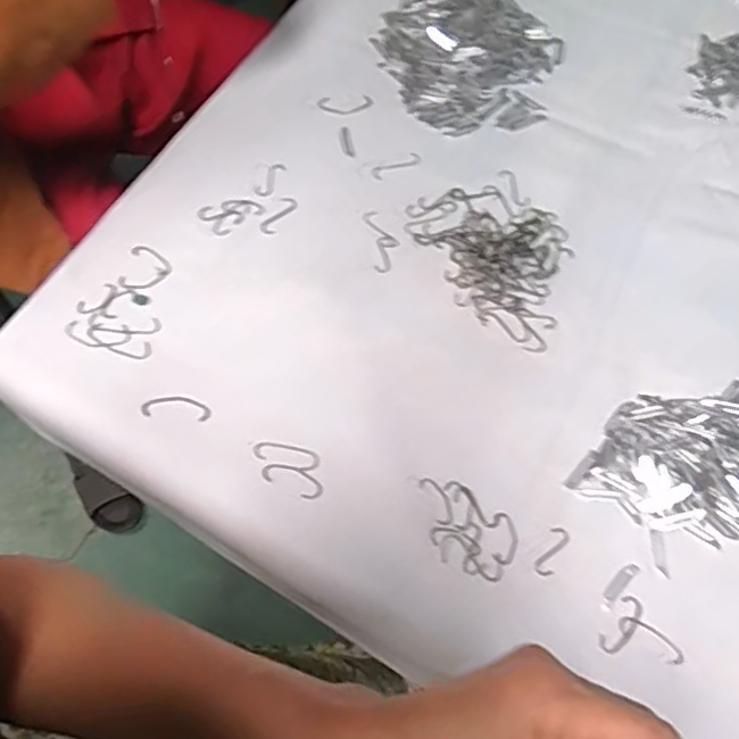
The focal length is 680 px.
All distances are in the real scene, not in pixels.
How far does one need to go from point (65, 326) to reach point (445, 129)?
1.143 ft

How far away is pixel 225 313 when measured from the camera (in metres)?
0.506

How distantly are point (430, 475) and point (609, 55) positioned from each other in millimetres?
427

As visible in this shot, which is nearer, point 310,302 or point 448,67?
point 310,302

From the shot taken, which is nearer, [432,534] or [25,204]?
[432,534]

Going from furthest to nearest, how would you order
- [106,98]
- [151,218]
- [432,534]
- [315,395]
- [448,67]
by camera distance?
[106,98], [448,67], [151,218], [315,395], [432,534]

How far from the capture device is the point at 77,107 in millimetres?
656

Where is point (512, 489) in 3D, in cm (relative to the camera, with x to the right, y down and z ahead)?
(9.4, 7.9, 44.8)

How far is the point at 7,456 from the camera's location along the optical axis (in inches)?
51.64

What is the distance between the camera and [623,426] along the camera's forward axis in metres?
0.461

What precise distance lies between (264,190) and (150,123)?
1.094 ft

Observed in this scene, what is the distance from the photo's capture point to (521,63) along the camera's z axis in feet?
1.994

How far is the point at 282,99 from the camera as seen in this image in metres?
0.605

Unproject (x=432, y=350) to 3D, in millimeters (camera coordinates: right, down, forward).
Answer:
(46, -14, 495)

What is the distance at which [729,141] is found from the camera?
0.563 m

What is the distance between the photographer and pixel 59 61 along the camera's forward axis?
1.660ft

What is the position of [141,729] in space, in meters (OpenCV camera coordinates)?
(-0.099, 0.156, 0.295)

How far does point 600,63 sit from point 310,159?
0.278 meters

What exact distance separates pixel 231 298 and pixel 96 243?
5.04 inches

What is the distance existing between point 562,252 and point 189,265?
289mm

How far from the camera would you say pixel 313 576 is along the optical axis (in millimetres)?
426

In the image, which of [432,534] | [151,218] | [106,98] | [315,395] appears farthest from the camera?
[106,98]

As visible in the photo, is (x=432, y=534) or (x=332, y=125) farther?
(x=332, y=125)
